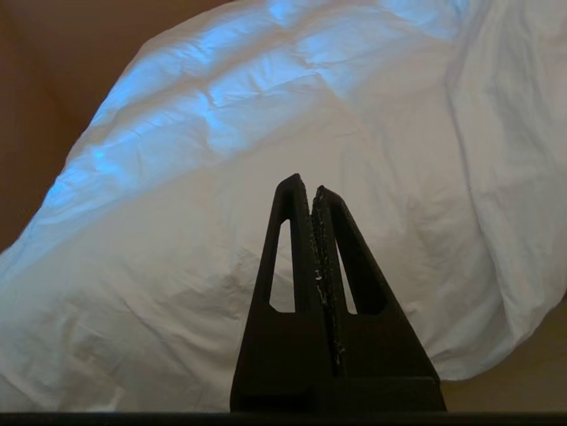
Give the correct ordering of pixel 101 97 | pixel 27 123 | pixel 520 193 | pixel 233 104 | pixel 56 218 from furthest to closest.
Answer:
pixel 101 97 > pixel 27 123 > pixel 233 104 > pixel 56 218 > pixel 520 193

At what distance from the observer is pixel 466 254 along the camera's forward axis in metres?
0.61

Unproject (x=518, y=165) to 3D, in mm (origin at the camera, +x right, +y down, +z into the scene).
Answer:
(361, -73, 582)

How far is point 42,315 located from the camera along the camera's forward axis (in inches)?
27.09

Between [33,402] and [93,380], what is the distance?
11.0 cm

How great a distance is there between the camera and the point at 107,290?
0.67 m

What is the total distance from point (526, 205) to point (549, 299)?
0.468ft

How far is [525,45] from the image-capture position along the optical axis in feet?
2.12

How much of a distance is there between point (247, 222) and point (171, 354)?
27.0 cm

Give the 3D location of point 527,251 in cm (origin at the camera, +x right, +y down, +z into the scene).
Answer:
(36.3, 5.7, 56.1)

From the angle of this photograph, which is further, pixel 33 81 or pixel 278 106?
pixel 33 81

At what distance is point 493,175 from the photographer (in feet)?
1.95

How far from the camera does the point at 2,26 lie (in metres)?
2.24

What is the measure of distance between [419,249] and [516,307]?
161mm

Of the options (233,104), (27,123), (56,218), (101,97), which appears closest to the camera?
(56,218)

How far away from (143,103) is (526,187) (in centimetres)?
110.1

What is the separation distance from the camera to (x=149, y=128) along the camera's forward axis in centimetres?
106.4

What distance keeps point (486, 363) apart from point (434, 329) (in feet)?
0.30

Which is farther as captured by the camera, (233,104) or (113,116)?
(113,116)

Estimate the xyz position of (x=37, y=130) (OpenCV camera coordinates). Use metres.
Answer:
(-1.465, -0.491, 2.239)

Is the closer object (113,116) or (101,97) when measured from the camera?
(113,116)

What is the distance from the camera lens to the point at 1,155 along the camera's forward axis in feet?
6.17

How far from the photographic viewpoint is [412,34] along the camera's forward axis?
1.02 meters
